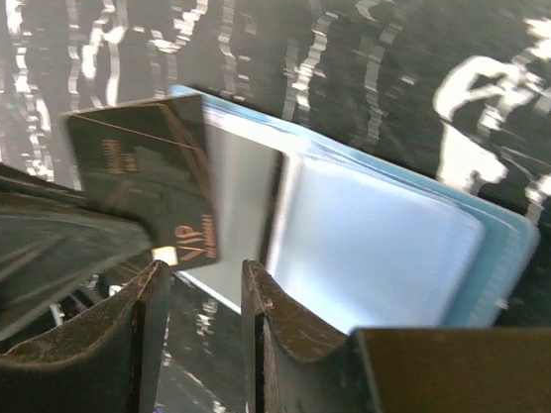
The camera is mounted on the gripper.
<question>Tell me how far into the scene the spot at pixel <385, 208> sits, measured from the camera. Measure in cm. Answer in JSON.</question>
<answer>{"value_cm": 15.0}</answer>
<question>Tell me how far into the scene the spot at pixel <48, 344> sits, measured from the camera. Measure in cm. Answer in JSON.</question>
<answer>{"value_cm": 7.0}</answer>
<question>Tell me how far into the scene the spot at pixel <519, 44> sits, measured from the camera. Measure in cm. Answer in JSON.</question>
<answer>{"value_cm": 12.3}</answer>
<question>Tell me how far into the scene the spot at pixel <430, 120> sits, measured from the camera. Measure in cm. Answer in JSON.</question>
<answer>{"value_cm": 14.2}</answer>
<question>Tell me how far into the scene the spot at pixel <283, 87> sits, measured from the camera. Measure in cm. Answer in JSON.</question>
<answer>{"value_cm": 17.2}</answer>
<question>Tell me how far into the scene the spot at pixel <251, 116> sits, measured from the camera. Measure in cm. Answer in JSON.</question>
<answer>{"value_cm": 18.5}</answer>
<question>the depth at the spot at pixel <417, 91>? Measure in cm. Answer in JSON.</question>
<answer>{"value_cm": 14.3}</answer>
